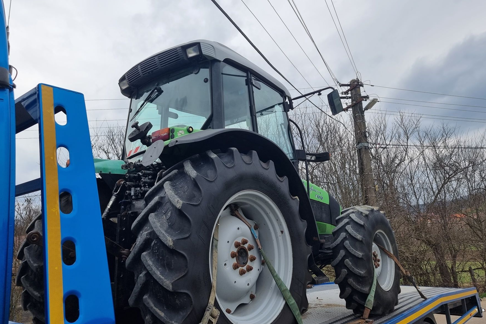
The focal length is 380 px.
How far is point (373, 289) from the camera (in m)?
3.516
